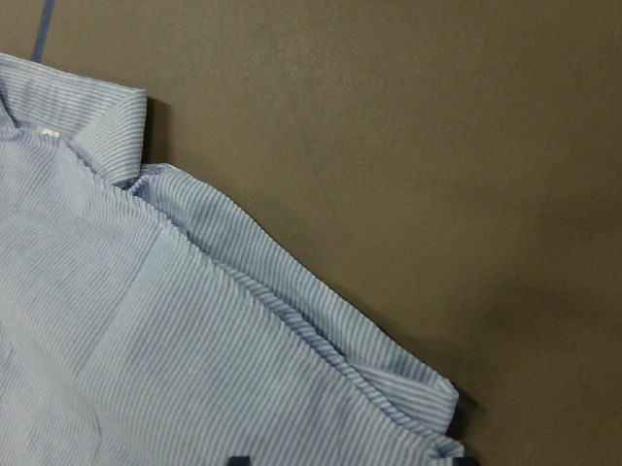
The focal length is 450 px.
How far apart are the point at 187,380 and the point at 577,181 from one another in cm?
14.5

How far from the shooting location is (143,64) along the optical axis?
0.227 m

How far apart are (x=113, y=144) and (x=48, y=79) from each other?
84 mm

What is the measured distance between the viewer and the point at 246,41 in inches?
7.91

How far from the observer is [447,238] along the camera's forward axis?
0.155m

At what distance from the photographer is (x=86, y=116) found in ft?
0.750

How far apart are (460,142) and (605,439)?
102 millimetres

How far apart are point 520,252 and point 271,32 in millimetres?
137

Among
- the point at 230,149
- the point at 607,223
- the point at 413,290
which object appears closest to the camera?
the point at 607,223

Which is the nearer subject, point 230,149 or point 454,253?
point 454,253

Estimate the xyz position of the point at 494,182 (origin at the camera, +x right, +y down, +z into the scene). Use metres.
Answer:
(0.060, -0.016, 0.149)

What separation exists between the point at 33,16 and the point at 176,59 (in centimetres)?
13.2

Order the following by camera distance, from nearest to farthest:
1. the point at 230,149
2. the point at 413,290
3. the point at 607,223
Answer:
the point at 607,223 < the point at 413,290 < the point at 230,149

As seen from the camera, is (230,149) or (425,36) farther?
(230,149)

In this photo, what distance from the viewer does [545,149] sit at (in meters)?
0.143

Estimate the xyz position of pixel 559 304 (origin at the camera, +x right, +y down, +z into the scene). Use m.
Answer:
(0.077, 0.023, 0.139)

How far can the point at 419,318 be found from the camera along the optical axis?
0.520 ft

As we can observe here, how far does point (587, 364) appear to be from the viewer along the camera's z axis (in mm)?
136

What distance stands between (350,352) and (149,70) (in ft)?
0.553

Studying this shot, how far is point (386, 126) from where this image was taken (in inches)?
6.62

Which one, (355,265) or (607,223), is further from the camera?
(355,265)

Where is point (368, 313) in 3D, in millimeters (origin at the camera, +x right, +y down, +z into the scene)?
(21, 30, 166)

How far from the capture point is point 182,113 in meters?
0.211
